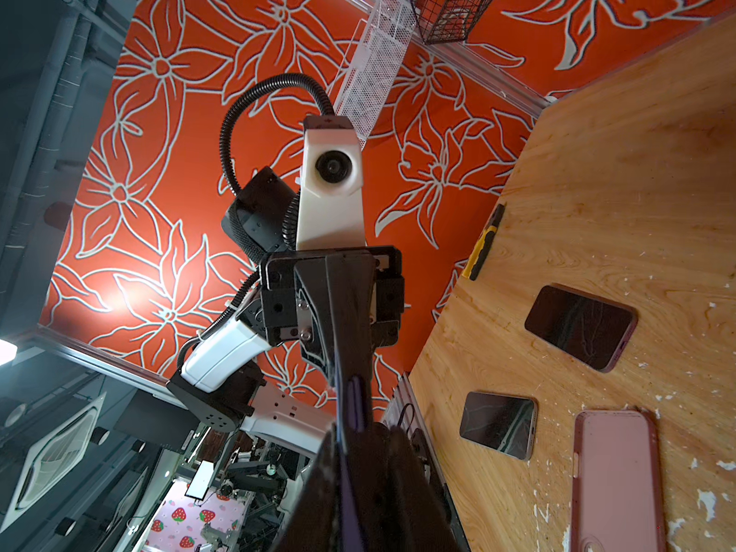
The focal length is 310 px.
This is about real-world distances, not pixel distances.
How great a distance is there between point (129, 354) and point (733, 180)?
1.14 meters

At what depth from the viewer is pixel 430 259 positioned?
32.60 inches

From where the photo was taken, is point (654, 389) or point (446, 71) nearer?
point (654, 389)

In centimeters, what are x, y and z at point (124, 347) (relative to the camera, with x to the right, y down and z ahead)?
(-63.3, 17.4, 80.6)

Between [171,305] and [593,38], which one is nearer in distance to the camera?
[593,38]

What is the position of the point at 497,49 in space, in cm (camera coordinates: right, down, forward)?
(28.5, -46.6, 67.0)

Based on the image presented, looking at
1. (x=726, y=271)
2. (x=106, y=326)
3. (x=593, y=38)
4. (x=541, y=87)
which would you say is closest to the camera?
(x=726, y=271)

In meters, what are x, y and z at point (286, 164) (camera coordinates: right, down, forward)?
(-0.201, -0.258, 0.756)

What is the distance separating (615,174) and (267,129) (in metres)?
0.69

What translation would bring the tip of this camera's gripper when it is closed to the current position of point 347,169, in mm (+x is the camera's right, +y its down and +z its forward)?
(-10, -106, 82)

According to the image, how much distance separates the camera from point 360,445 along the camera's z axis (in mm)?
82

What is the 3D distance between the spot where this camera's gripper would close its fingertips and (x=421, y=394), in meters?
0.68

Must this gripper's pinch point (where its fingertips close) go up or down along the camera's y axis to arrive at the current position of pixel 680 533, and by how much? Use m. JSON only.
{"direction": "down", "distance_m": 0.135}

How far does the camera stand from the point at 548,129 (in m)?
0.67

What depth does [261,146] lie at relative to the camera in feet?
2.44

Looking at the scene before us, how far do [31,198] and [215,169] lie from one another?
209.3cm

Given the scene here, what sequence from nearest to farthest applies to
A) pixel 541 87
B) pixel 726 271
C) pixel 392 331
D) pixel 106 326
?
pixel 392 331
pixel 726 271
pixel 541 87
pixel 106 326

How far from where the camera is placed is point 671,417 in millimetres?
274

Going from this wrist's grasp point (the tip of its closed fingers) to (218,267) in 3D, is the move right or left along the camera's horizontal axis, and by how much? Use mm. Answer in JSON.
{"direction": "left", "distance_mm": 380}

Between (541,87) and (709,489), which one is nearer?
(709,489)

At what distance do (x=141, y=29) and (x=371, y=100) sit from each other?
54.4 centimetres

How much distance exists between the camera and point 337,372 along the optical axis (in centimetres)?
10.1

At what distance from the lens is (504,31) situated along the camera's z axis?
0.61m

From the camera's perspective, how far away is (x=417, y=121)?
0.76m

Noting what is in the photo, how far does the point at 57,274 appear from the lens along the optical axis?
762 millimetres

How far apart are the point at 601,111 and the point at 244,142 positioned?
0.73m

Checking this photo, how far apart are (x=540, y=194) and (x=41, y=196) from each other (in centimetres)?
278.5
